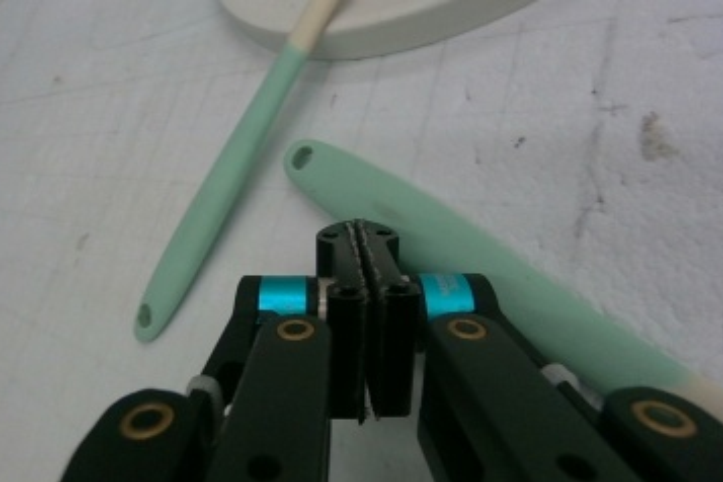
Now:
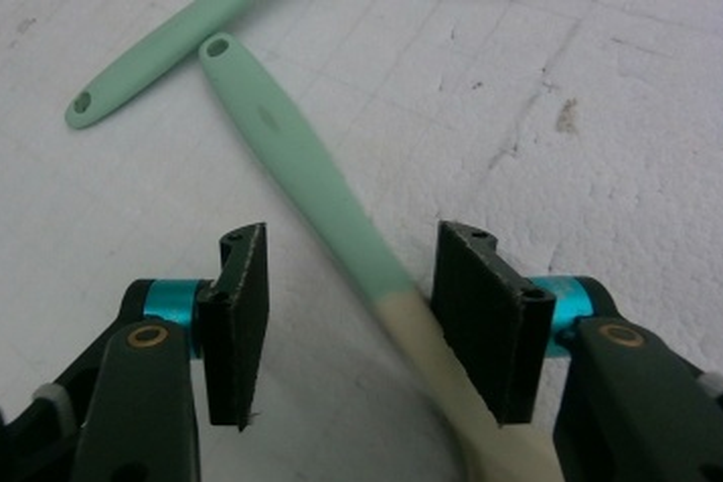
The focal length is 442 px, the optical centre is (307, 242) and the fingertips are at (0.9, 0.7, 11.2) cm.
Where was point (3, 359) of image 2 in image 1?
out of view
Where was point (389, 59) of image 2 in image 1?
[409, 151]
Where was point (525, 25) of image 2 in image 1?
[548, 51]
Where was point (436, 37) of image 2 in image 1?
[450, 106]
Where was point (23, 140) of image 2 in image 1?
[100, 354]
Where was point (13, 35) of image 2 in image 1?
[75, 254]
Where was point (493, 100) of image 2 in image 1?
[545, 152]
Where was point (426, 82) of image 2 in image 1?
[458, 160]
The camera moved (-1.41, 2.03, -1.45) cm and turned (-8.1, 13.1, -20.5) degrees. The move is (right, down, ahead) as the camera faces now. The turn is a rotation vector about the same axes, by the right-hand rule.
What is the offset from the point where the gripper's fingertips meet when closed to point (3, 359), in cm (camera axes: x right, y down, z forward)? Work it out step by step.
Same point in image 1: out of view, so can't triangulate
Estimated depth ≈ 12.2 cm
Right of the camera = (x − centre x) × depth / focal length = (3 − 307) × 12.2 / 442 = -8.4 cm
Down from the camera = (y − centre y) × depth / focal length = (359 − 242) × 12.2 / 442 = 3.2 cm
Offset = (right, down, depth) − fingertips = (-8.4, 3.2, 12.2) − (0.9, 0.7, 11.2) = (-9.3, 2.5, 1.0) cm
Between the fingers? no
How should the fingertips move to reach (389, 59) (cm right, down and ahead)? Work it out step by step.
Same point in image 1: (409, 151)
Lens distortion: small
Without the rotation = (409, 151) rotated by (8.1, -13.1, 20.5) degrees = (346, 113)
Disparity in y = 113 − 59 = 54 px
Pixels from centre = 113 − 242 = -129 px
Depth = (focal length × move down − pixels from centre × move ahead) / disparity = (442 × 2.03 − (-129) × (-1.45)) / 54 = (897.26 − 187.05) / 54 = 710.21 / 54 = 13.2 cm
Right of the camera = (x − centre x) × depth / focal length = (389 − 307) × 13.2 / 442 = 2.4 cm
Down from the camera = (y − centre y) × depth / focal length = (59 − 242) × 13.2 / 442 = -5.5 cm
Offset = (right, down, depth) − fingertips = (2.4, -5.5, 13.2) − (0.9, 0.7, 11.2) = (1.5, -6.2, 2.0) cm
Between the fingers? no
